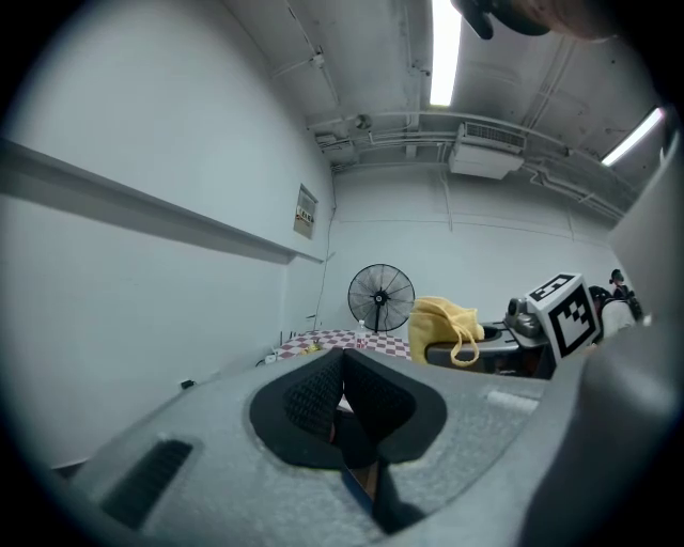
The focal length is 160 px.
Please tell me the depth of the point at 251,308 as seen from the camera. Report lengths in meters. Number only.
1.296
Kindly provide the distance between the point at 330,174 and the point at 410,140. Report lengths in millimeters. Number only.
1274
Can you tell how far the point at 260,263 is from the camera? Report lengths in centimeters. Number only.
136.8
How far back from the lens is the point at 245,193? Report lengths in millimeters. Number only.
954
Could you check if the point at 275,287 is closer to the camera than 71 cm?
no
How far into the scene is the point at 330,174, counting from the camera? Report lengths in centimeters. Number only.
231.6
